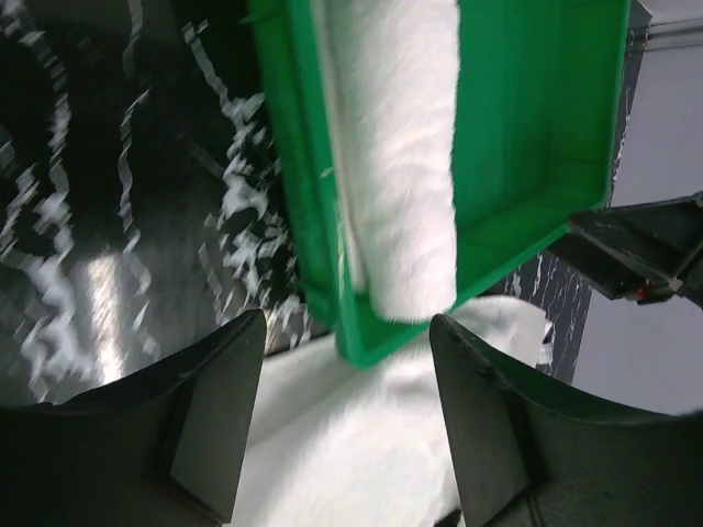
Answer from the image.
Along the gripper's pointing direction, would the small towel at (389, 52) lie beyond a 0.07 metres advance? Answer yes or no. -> Yes.
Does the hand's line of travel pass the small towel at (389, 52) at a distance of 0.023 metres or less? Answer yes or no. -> No.
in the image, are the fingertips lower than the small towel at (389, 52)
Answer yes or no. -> Yes.
